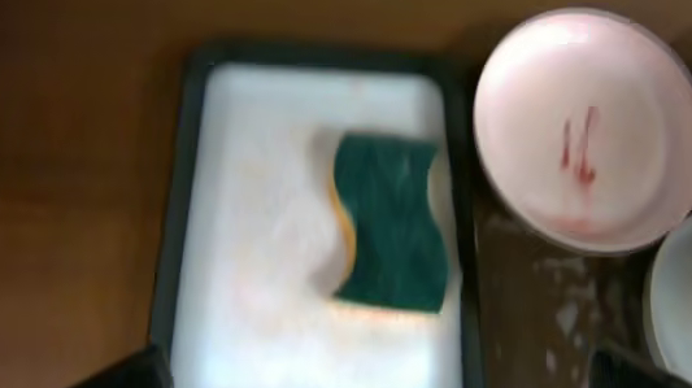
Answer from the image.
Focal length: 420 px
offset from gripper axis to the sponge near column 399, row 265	right by 12mm, then down by 70mm
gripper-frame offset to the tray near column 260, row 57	left by 89mm, then up by 41mm, then forward by 260mm
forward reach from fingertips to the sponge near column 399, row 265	151mm
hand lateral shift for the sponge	right by 12mm
